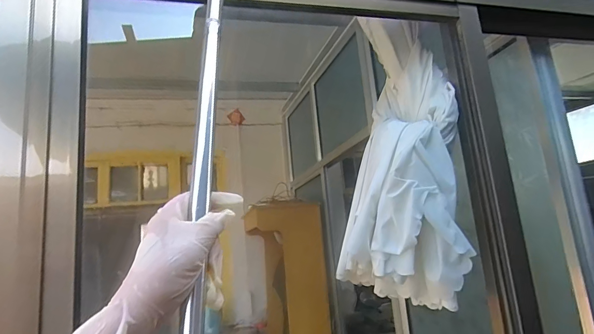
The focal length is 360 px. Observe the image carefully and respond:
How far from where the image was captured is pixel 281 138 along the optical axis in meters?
2.848

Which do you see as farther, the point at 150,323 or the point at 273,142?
the point at 273,142

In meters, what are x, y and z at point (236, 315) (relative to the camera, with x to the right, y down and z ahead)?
(-0.428, 1.040, 2.563)

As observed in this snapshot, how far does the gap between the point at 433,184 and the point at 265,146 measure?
2301 millimetres

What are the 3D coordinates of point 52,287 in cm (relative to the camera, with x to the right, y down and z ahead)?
(-31.3, 15.4, 46.7)

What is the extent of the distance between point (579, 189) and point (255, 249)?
2.098 metres

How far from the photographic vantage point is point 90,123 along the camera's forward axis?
2.554 metres

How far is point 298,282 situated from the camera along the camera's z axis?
2052 millimetres

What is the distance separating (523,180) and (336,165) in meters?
1.242

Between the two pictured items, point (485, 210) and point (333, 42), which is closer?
point (485, 210)

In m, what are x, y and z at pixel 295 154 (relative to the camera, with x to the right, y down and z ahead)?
(-0.014, -0.095, 2.849)

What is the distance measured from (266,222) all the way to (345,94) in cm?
84.5

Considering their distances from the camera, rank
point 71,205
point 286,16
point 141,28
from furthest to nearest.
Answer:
point 286,16 > point 141,28 > point 71,205

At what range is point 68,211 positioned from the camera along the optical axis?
0.490m

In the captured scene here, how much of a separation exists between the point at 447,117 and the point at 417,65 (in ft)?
0.508

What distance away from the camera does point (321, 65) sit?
2119 mm

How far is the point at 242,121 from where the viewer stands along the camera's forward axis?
282.2 centimetres

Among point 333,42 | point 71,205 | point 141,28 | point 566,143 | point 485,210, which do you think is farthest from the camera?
point 333,42

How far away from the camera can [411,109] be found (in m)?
0.777

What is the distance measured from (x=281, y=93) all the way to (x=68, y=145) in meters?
2.298

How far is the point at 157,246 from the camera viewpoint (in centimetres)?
31.5

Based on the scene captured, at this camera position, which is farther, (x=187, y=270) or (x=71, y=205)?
(x=71, y=205)

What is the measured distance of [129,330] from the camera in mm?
285
